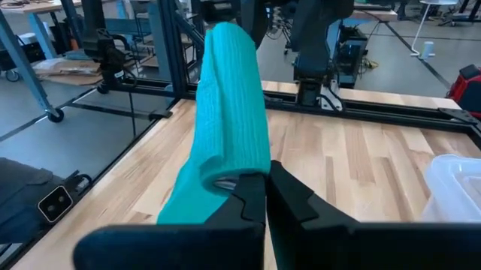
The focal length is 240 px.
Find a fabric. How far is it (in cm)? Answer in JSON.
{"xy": [229, 151], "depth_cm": 10.0}
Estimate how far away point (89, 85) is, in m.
1.748
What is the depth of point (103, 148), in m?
1.736
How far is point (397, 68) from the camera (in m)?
2.944
